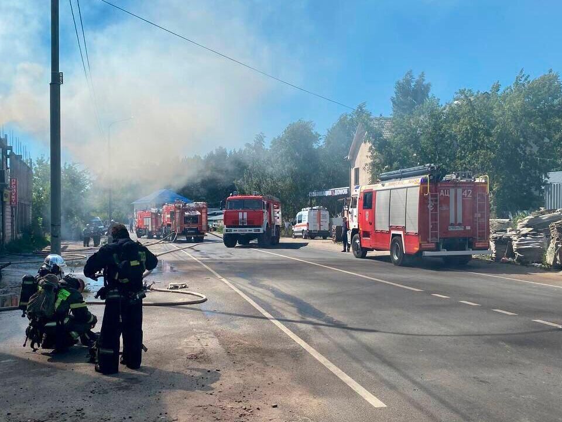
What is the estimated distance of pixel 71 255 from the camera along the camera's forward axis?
22.6m

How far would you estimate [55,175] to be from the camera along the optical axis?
38.4ft

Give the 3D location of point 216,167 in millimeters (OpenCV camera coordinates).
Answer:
(-7208, -4831, 62657)

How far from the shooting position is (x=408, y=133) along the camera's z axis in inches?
1379

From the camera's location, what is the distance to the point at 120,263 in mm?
5902

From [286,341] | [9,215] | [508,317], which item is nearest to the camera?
[286,341]

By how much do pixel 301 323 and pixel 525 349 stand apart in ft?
10.2

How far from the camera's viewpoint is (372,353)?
6.87m

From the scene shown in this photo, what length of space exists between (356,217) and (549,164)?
54.0 feet

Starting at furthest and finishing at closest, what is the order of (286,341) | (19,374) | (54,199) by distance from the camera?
1. (54,199)
2. (286,341)
3. (19,374)

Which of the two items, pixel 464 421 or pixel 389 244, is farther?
pixel 389 244

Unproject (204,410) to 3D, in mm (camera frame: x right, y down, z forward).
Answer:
(-651, 1684, 4709)

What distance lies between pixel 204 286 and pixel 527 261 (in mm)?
12111

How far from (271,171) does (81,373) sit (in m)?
49.5

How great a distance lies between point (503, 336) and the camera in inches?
311

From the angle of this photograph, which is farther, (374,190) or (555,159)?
(555,159)

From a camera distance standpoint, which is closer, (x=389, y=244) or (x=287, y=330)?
(x=287, y=330)

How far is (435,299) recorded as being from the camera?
443 inches

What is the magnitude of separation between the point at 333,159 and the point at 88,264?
53403mm

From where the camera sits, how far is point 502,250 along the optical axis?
21442 mm

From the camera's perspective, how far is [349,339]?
24.9 feet

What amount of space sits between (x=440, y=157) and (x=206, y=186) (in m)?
46.1

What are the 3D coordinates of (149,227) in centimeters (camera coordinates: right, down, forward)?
(-1181, 145, 4979)
